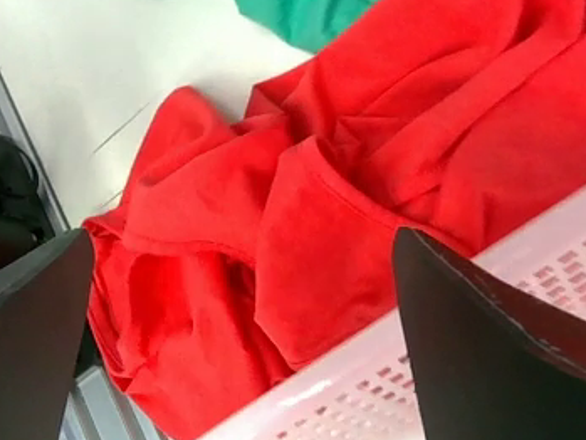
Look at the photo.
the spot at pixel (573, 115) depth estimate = 31.3 centimetres
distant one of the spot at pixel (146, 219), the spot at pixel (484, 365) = the spot at pixel (146, 219)
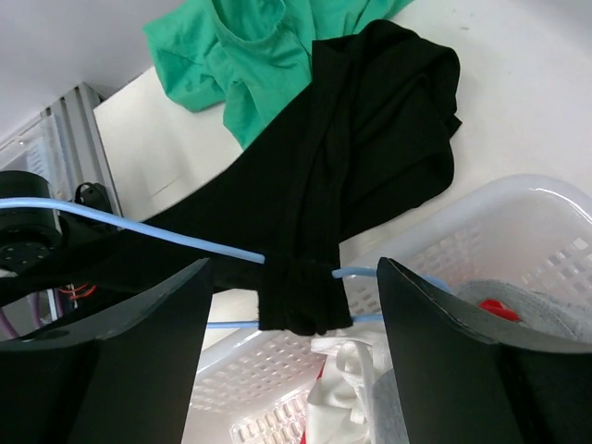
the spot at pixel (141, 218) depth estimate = 44.0 centimetres
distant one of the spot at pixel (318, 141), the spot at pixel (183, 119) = the spot at pixel (183, 119)
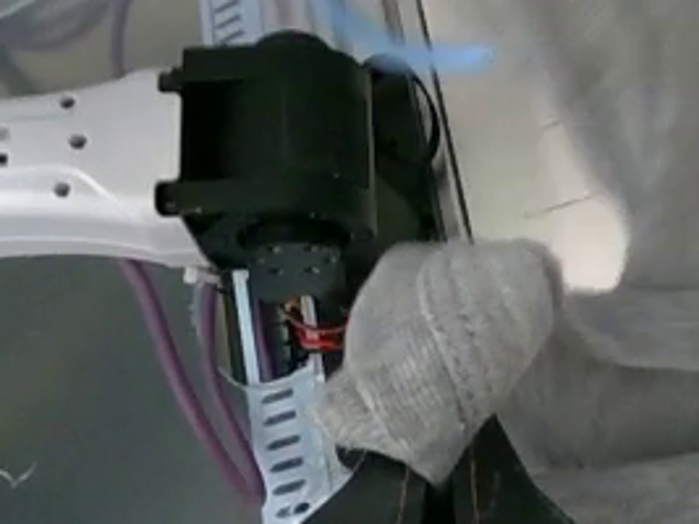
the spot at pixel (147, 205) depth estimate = 36.9 centimetres
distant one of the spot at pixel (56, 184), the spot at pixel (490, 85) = the spot at pixel (490, 85)
